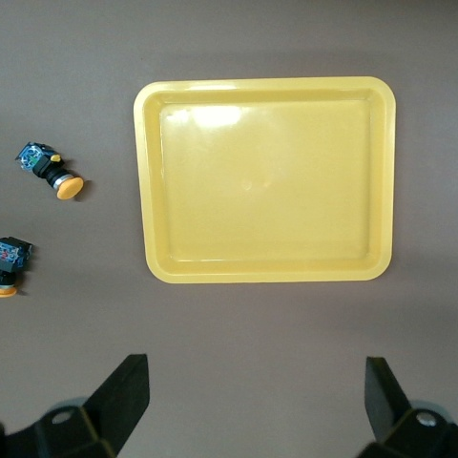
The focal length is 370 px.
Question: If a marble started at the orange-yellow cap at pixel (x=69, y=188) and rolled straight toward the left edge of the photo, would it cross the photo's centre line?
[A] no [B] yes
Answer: [A]

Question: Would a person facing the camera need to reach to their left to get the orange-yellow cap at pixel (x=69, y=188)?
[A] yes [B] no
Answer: [B]

